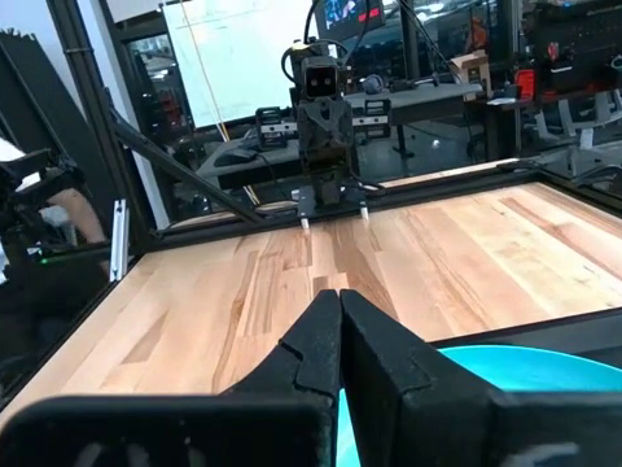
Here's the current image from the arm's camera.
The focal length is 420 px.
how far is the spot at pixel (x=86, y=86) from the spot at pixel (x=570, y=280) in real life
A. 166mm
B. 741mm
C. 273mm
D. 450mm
B
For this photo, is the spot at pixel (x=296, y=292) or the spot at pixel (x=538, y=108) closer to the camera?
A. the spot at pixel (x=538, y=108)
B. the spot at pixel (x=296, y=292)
B
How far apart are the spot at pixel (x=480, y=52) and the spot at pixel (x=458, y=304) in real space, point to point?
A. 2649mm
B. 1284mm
A
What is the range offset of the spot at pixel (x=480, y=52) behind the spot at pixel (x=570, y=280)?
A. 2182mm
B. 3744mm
A
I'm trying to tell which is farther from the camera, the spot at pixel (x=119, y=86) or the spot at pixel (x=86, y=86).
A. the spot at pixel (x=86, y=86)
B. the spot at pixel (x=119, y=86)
B
